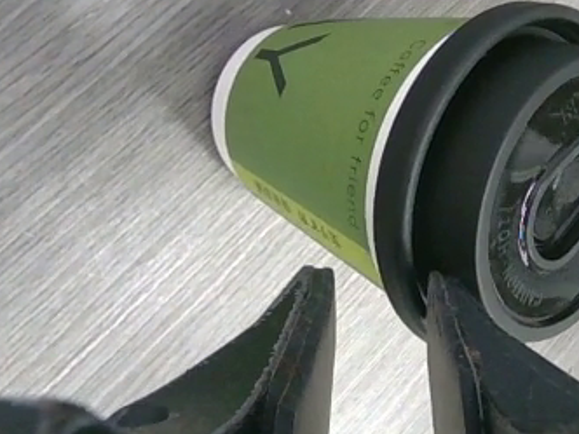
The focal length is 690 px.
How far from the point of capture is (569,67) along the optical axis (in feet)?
0.435

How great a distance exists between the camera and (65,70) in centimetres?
21.2

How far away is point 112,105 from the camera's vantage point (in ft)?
0.729

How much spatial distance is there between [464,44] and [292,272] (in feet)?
0.508

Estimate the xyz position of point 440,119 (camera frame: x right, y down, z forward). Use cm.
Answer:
(3.0, -2.0, 13.4)

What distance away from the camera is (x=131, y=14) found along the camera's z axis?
0.216 metres

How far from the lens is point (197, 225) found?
0.249m

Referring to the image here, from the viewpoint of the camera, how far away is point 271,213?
0.262m

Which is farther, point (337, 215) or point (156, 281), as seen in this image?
point (156, 281)

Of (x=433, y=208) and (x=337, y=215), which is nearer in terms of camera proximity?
(x=433, y=208)

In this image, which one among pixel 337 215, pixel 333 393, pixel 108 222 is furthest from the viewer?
pixel 333 393

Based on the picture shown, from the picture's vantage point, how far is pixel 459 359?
0.090 metres

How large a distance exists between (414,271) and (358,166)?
0.082 ft

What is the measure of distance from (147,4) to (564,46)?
0.130m

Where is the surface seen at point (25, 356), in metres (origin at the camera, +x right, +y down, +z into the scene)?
(-0.083, 0.044, 0.234)

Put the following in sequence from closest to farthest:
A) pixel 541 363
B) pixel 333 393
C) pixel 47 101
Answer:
pixel 541 363, pixel 47 101, pixel 333 393

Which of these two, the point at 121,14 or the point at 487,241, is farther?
the point at 121,14

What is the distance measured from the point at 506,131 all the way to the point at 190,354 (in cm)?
17.1

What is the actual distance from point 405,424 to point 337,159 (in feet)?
0.723

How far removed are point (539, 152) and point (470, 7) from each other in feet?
0.503

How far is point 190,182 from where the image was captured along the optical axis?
0.242 meters

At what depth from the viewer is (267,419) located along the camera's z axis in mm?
74

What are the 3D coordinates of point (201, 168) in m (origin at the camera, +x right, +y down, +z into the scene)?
(-0.029, -0.017, 0.242)
